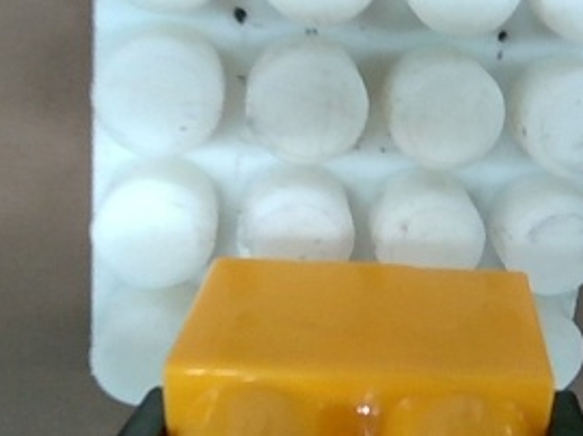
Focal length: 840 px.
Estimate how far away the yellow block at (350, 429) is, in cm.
13.3
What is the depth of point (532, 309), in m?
0.153
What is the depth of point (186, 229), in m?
0.189
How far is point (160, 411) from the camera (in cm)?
14.3
